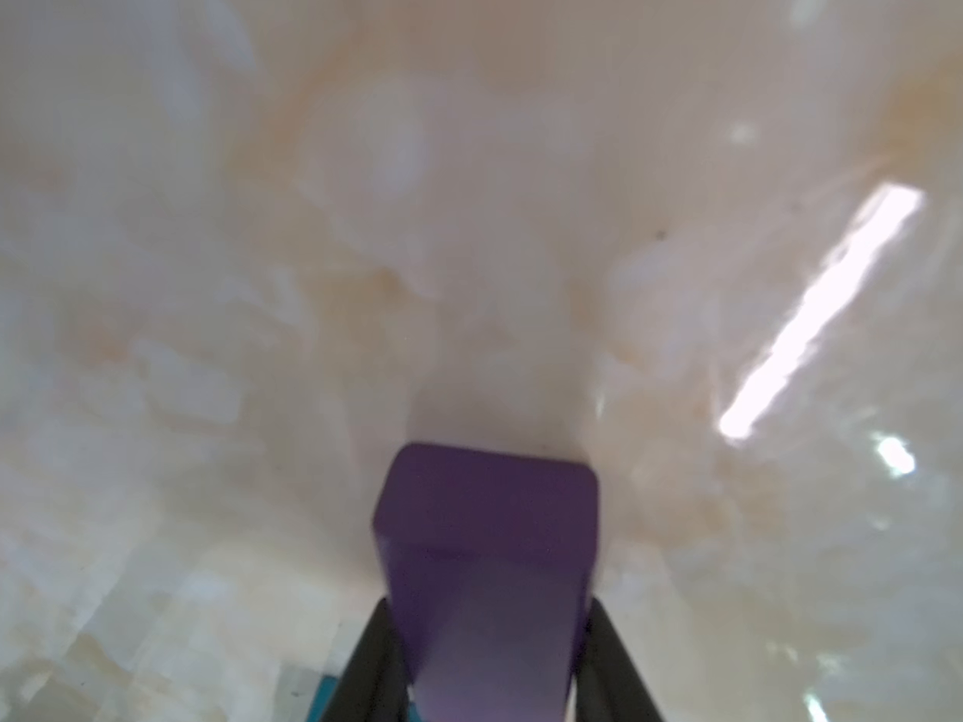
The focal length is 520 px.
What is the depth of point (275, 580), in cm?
10.9
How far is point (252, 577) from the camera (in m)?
0.11
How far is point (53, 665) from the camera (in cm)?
16.4
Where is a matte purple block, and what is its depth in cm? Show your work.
Position in the image: (482, 523)
Opposite edges: (386, 580), (585, 605)
Apparent size = sqrt((585 - 386)^2 + (605 - 580)^2) = 201 px
Actual size ≈ 2.6 cm
Distance from the camera = focal length * actual size / apparent size = 520 * 2.6 / 201 = 6.7 cm
